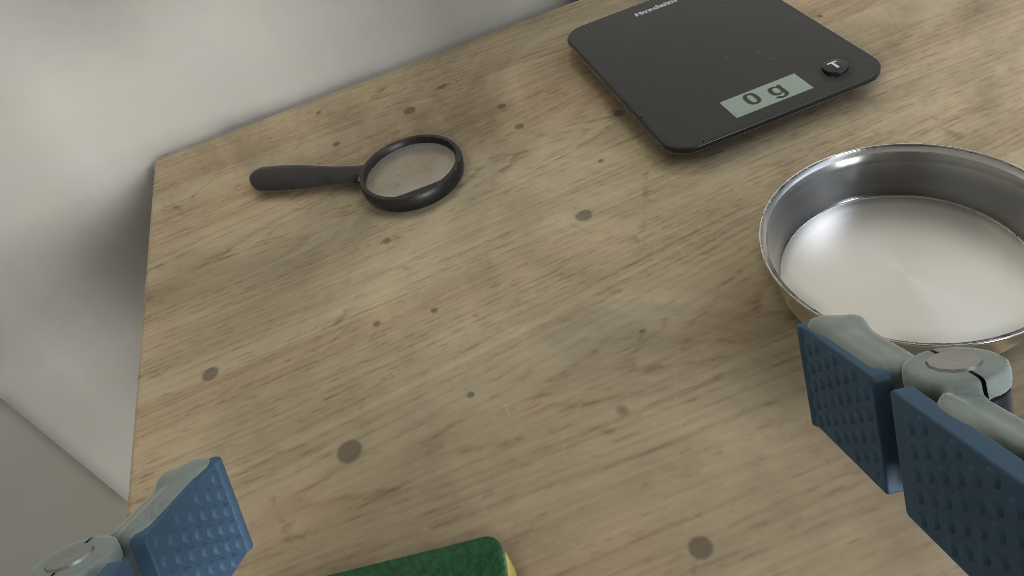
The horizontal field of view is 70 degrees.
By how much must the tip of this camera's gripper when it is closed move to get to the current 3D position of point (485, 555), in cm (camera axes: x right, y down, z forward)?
(-1.2, 8.1, 15.4)

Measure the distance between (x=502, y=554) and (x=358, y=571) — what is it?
66mm

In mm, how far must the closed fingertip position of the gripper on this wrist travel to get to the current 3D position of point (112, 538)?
82

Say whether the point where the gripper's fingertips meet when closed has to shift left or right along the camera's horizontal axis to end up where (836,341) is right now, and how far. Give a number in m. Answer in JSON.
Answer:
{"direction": "right", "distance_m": 0.064}

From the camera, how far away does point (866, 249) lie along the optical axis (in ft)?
1.365

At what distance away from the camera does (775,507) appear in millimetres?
339

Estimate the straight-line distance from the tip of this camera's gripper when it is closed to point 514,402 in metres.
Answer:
0.248

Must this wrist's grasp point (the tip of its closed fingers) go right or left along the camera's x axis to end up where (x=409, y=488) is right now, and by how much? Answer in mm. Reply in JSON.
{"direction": "left", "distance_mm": 55}

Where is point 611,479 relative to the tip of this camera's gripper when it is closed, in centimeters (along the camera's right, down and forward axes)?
(4.9, 6.0, 20.1)

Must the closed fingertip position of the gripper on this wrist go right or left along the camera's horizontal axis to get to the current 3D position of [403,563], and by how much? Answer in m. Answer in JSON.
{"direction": "left", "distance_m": 0.048}

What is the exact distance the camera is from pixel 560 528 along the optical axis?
0.356 meters

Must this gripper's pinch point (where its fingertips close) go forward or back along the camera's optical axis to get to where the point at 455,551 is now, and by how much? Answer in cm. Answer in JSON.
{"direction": "forward", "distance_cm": 15.8}

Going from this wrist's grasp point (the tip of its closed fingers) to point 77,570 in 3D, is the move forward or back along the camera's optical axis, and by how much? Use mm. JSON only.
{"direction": "back", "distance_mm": 37}

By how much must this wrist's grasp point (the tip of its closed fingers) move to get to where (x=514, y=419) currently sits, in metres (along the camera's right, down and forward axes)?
(0.001, 0.037, 0.239)

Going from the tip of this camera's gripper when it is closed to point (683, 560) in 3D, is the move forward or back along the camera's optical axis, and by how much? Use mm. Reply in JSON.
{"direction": "forward", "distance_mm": 165}

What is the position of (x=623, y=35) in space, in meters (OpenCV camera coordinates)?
(0.096, -0.217, 0.632)

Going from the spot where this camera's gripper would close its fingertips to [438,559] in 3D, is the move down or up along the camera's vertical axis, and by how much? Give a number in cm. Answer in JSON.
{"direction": "down", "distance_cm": 8.4}

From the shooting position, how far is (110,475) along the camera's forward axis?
3.158ft
